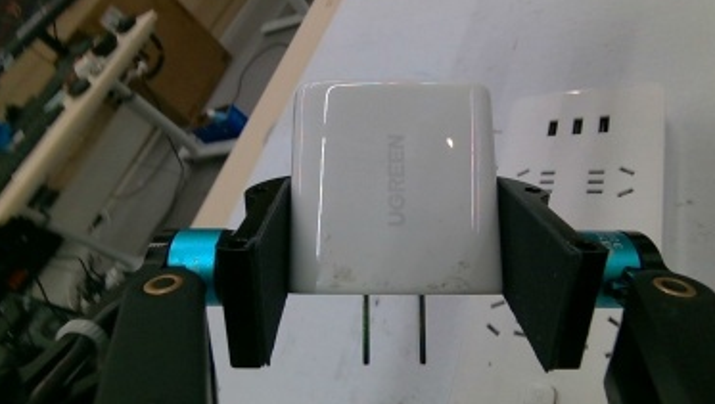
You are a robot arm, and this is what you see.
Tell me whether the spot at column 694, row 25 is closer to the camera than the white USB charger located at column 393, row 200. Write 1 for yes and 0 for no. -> 0
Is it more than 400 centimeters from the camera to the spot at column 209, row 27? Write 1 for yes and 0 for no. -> 0
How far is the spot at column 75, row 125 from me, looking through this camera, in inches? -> Roughly 44.8 inches.
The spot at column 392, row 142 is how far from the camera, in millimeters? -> Roughly 87 millimeters.
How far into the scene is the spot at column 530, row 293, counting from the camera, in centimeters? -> Roughly 7.9 centimeters.
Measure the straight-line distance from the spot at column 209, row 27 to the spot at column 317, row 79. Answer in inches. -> Roughly 87.8 inches.
